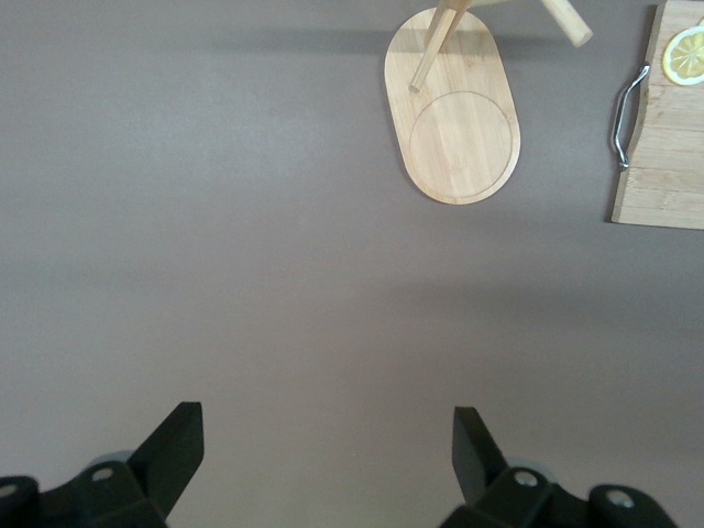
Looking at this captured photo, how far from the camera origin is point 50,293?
1.837 feet

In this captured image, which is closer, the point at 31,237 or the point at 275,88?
the point at 275,88

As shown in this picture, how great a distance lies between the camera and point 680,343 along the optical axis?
0.549 meters

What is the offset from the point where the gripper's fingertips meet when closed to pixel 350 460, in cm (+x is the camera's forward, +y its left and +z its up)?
(43.8, -0.3, -21.0)

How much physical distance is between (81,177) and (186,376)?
0.288m

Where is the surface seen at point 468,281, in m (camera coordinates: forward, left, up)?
(0.539, -0.142, -0.016)

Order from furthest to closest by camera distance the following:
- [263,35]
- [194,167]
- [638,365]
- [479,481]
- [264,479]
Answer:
[264,479] → [638,365] → [194,167] → [263,35] → [479,481]

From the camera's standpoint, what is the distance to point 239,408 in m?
0.589

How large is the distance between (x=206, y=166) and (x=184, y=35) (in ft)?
0.485

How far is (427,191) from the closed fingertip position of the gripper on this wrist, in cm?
38.9

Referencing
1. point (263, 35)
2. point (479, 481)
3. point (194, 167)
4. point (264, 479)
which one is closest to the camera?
point (479, 481)

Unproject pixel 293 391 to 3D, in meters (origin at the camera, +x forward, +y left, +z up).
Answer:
(0.581, 0.085, -0.167)

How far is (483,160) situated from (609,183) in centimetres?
15.8

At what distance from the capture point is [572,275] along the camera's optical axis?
533 mm

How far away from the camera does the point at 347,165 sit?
20.17 inches

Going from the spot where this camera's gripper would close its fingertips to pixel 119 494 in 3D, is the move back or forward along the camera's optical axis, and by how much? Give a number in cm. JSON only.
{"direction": "back", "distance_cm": 6.4}

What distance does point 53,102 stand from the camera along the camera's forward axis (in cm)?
50.6

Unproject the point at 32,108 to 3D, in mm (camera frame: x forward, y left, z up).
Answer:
(508, 388, 193)

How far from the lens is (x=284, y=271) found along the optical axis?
54.4 centimetres

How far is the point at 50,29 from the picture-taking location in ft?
1.603

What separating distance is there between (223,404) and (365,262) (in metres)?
0.281

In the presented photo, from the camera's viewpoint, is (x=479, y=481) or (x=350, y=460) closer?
(x=479, y=481)

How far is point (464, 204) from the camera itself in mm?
510

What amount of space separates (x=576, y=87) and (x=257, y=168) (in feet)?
1.259

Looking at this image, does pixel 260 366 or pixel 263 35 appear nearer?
pixel 263 35

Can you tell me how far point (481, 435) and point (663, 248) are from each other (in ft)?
1.734

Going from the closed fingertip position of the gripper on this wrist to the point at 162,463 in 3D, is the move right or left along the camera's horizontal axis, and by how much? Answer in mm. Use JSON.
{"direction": "left", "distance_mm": 44}
